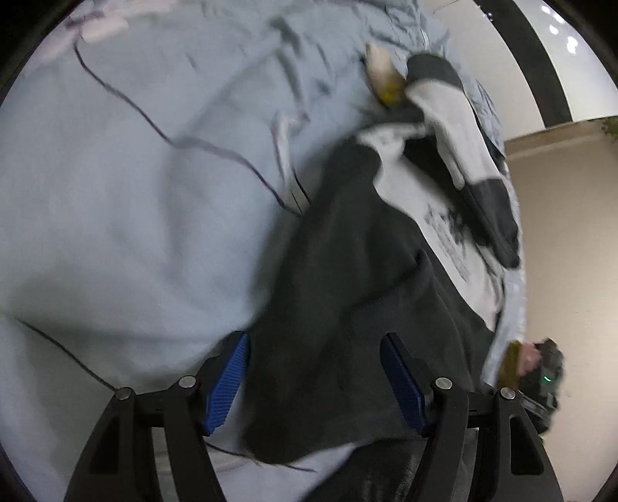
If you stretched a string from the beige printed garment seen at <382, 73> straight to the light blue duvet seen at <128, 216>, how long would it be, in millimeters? 284 mm
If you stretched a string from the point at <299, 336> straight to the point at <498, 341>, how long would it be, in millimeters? 491 mm
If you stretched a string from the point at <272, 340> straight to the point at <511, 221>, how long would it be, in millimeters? 408 mm
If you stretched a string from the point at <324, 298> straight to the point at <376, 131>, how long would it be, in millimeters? 127 mm
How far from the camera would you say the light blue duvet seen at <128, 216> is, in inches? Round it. 3 in
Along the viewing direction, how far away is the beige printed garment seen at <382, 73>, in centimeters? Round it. 19 cm
